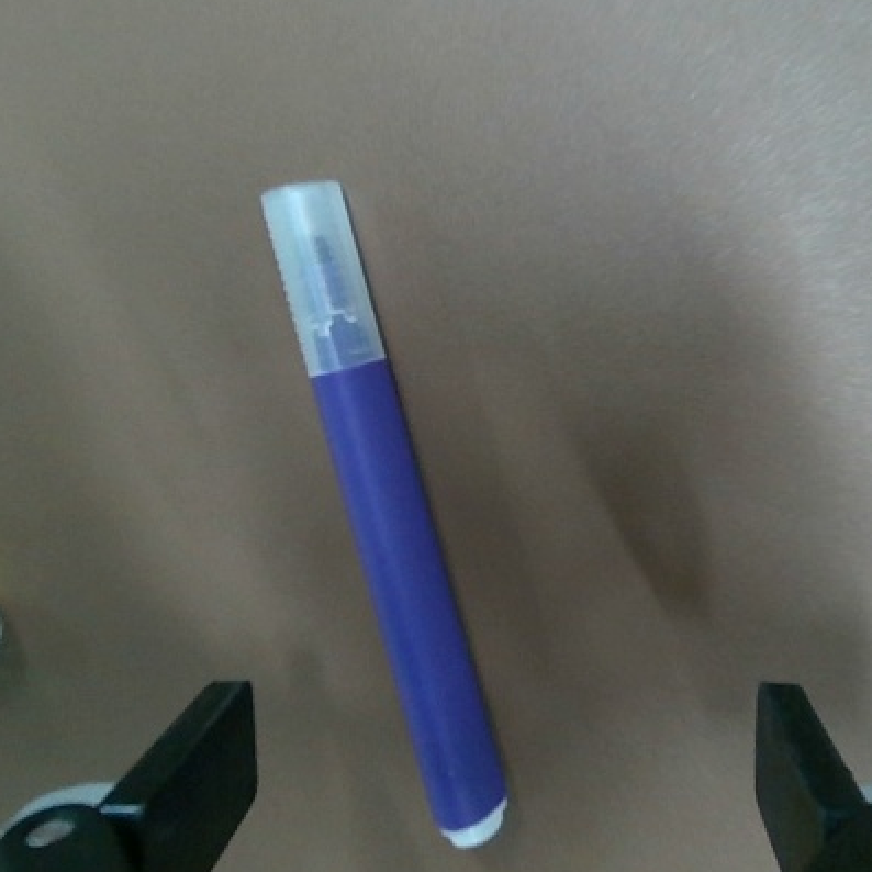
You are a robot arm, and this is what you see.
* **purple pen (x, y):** (x=394, y=548)
